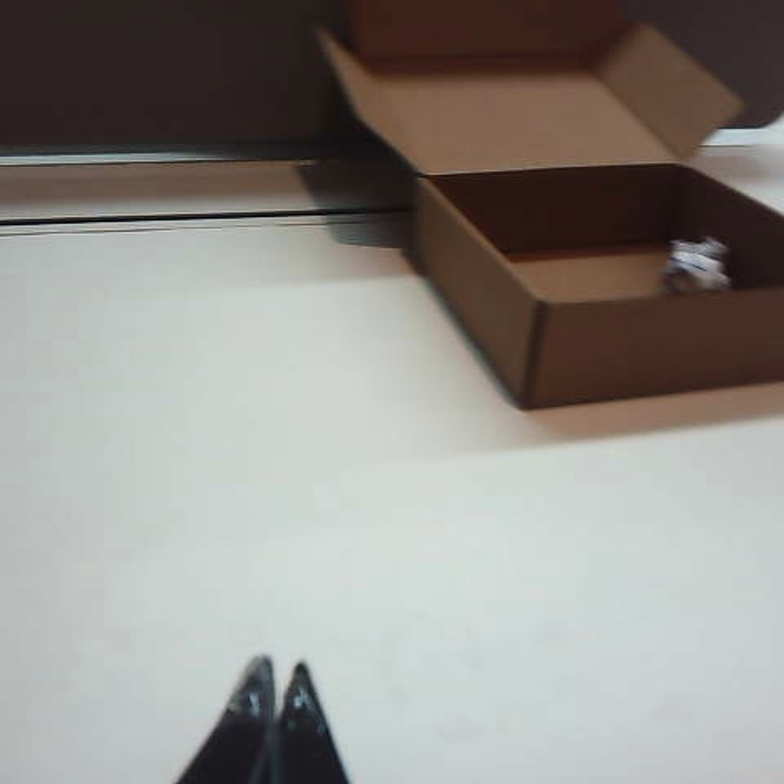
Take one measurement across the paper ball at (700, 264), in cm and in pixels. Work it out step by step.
Actual span ≈ 3.6 cm
Edge pixels: (667, 266), (724, 263)
Apparent span = √((724 − 667)² + (266 − 263)²) = 57 px
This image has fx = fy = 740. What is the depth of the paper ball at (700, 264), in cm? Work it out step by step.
Distance from the camera = focal length × actual span ÷ apparent span = 740 × 3.6 ÷ 57 = 46.7 cm
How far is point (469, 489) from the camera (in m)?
0.335
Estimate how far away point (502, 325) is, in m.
0.396
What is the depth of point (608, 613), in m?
0.281
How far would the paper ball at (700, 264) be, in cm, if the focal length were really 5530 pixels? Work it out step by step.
Distance from the camera = focal length × actual span ÷ apparent span = 5530 × 3.6 ÷ 57 = 349.3 cm
